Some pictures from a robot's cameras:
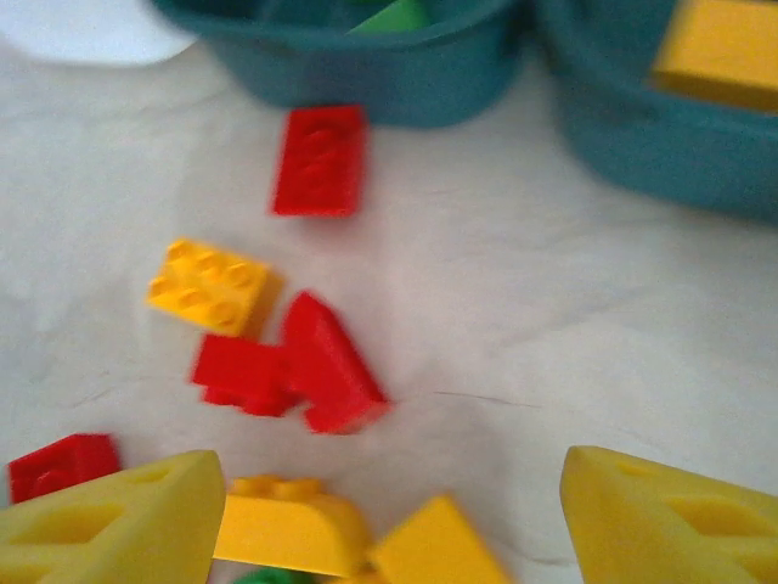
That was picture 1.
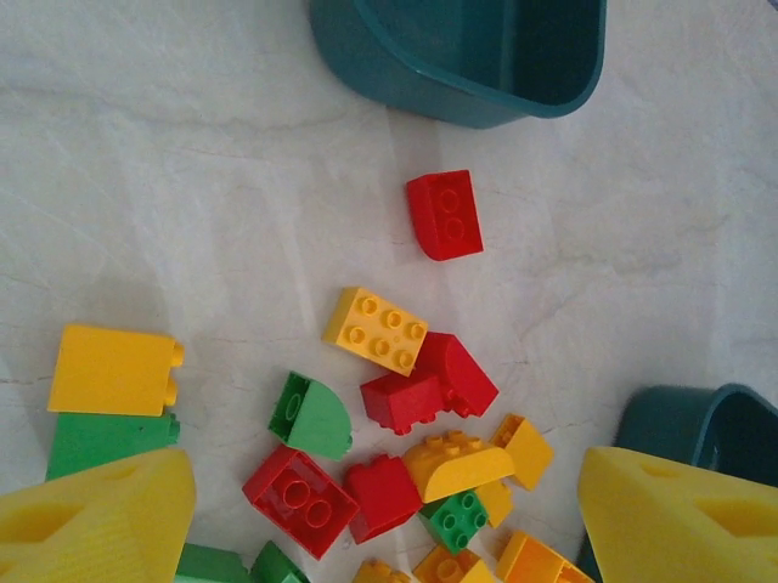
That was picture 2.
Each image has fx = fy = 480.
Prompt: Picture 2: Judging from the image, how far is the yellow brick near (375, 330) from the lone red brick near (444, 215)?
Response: 7.5 cm

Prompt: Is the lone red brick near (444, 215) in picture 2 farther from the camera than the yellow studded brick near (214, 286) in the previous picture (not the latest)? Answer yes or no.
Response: yes

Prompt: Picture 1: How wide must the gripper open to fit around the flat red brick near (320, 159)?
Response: 3.5 cm

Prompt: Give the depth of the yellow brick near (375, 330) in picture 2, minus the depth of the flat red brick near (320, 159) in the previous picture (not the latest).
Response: 5.3 cm

